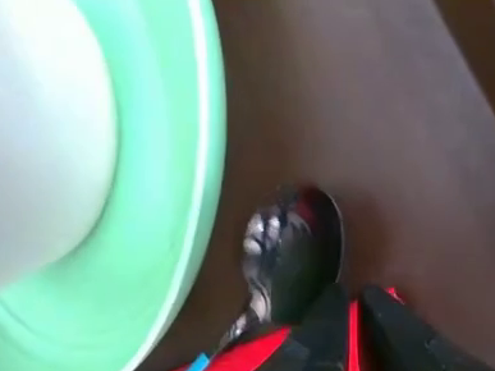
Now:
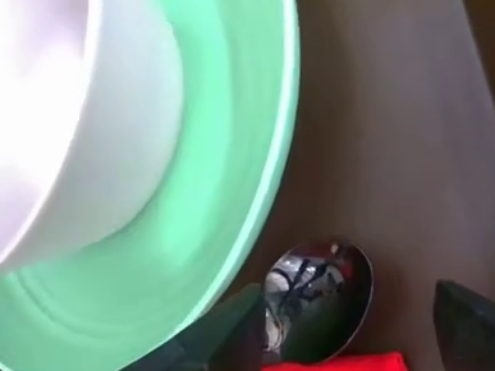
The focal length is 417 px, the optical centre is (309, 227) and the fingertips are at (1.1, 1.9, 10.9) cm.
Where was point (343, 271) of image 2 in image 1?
[306, 218]
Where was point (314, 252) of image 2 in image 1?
[274, 205]
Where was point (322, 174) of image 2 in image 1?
[272, 123]
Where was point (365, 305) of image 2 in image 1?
[339, 244]
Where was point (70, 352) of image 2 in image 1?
[72, 370]
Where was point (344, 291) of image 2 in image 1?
[312, 234]
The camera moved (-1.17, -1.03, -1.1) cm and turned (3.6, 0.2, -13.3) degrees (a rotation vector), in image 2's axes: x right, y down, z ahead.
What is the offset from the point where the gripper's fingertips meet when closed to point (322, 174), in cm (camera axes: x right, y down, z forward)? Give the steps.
Same point in image 1: (272, 123)
Lens distortion: small
With the camera's turn undone = (272, 123) rotated by (-3.6, -0.2, 13.3) degrees = (293, 144)
Parallax in y = 144 − 174 = -30 px
Pixels from centre = 144 − 227 = -83 px
Depth = (focal length × move down − pixels from centre × move ahead) / parallax = (417 × (-1.03) − (-83) × (-1.1)) / (-30) = (-429.51 − 91.3) / (-30) = -520.81 / (-30) = 17.4 cm
Right of the camera = (x − centre x) × depth / focal length = (322 − 309) × 17.4 / 417 = 0.5 cm
Down from the camera = (y − centre y) × depth / focal length = (174 − 227) × 17.4 / 417 = -2.2 cm
Offset = (right, down, depth) − fingertips = (0.5, -2.2, 17.4) − (1.1, 1.9, 10.9) = (-0.6, -4.1, 6.5) cm
Would closing now pinch that exact spot? no
